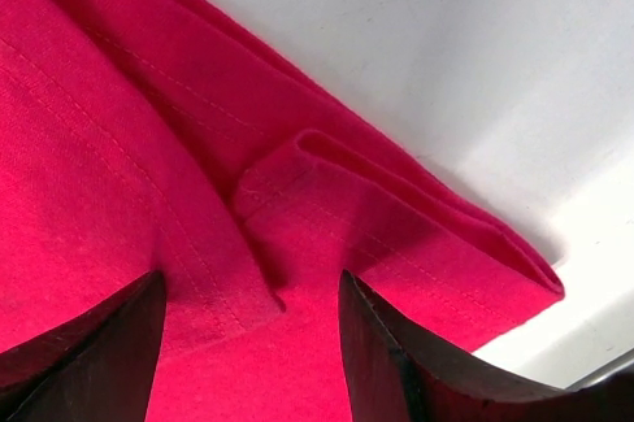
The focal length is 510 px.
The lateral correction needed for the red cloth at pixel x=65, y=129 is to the left.
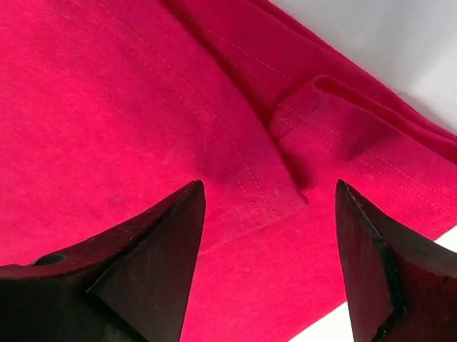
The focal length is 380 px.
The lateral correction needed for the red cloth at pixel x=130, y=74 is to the left.
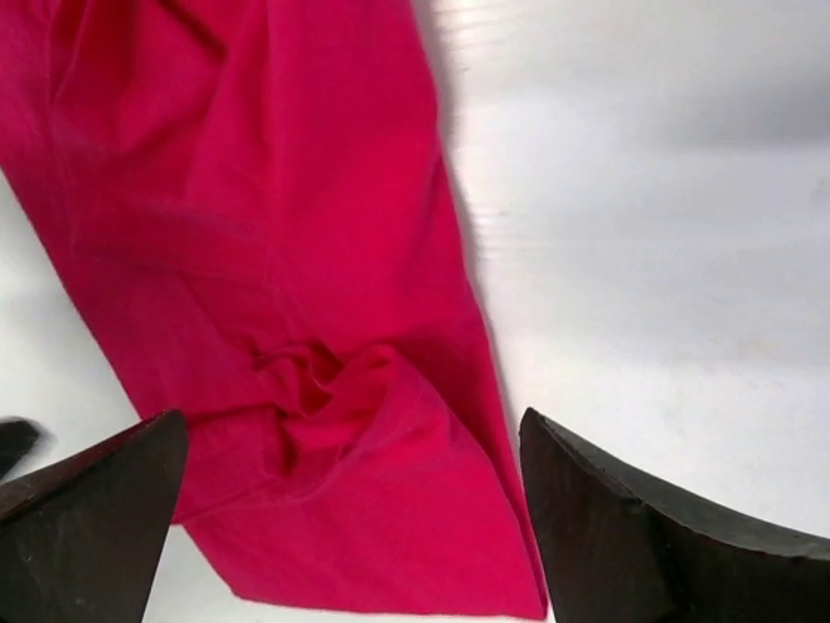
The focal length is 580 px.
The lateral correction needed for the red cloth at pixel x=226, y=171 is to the left.
